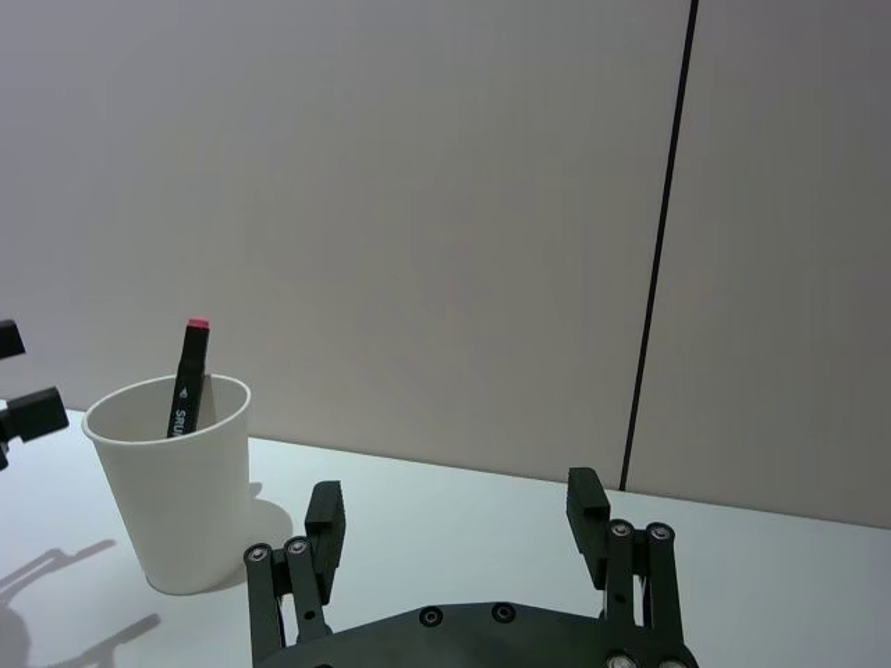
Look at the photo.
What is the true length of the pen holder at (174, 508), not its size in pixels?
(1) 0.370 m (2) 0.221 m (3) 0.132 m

3

